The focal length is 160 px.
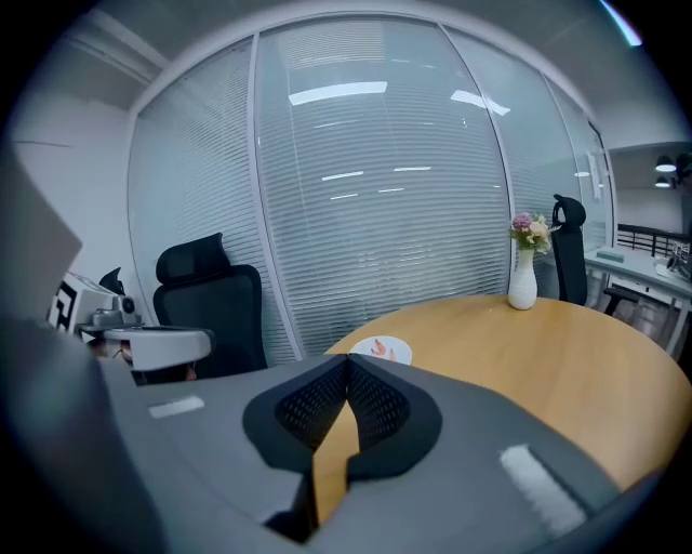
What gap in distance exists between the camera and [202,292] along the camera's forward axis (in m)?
0.503

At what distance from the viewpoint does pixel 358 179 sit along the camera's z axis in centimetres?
54.6

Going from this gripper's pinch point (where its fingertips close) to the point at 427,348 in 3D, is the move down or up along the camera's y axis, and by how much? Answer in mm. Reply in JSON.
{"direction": "down", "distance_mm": 133}

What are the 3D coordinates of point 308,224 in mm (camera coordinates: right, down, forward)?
(-146, -189, 592)

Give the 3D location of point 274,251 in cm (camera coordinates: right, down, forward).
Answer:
(-28.9, -9.1, 60.7)

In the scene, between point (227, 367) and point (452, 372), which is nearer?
point (452, 372)

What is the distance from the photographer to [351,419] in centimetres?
22.8

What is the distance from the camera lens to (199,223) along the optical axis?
56.8 centimetres

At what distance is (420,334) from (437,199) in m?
0.494

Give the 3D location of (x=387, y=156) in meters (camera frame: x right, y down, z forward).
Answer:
(0.149, -0.439, 0.519)

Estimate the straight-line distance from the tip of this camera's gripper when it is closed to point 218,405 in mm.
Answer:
78

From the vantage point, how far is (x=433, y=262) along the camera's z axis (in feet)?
1.983

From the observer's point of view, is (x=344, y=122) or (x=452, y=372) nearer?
(x=452, y=372)

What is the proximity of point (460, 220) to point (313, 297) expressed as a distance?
674 millimetres

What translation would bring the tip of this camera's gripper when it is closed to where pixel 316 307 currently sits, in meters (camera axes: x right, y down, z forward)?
(-0.123, 0.086, 0.561)

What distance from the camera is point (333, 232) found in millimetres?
596

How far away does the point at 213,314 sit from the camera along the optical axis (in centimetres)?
50.5

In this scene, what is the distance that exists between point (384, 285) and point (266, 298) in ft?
1.606

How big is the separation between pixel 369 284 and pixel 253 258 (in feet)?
1.572

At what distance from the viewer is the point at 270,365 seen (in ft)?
2.350

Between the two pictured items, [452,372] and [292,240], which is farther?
[292,240]

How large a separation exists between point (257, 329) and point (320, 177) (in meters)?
0.605

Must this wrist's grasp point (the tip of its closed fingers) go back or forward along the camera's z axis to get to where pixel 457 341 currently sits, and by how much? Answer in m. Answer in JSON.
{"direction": "forward", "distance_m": 0.252}

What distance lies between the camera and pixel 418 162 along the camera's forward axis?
518 mm

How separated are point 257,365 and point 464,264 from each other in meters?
0.912
